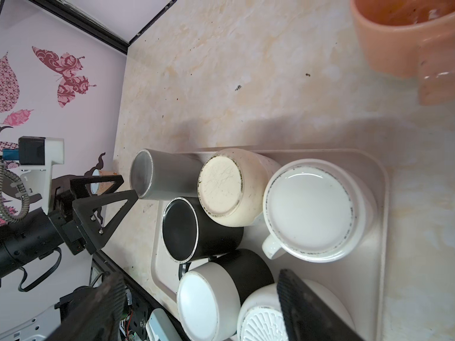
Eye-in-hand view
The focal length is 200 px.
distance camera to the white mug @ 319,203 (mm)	162
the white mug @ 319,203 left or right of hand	right
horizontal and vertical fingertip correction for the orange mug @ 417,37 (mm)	149 right / 101 up
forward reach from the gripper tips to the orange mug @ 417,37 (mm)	93
